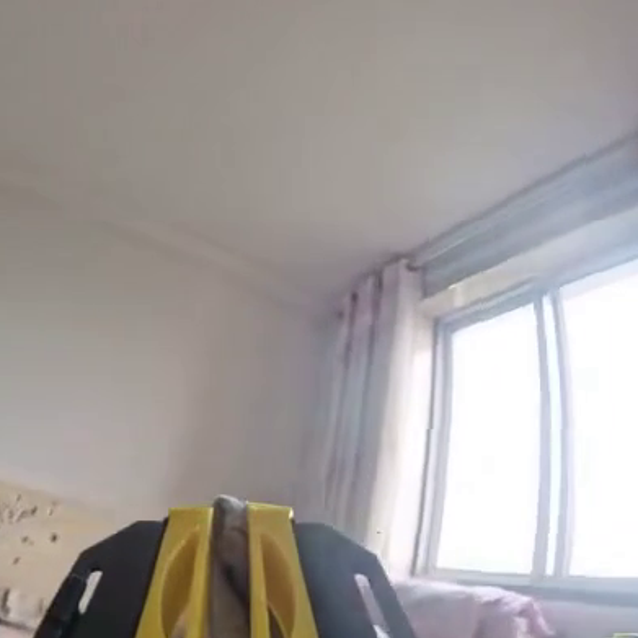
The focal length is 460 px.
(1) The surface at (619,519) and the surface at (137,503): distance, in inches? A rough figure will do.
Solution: 84 inches
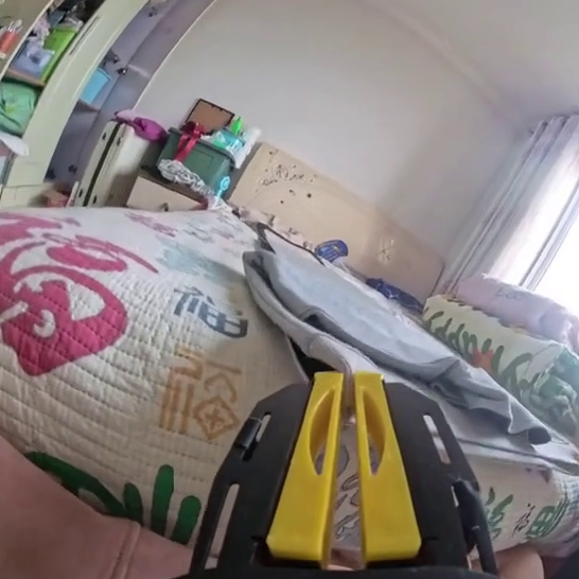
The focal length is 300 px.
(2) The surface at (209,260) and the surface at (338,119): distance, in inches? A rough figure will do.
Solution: 87 inches
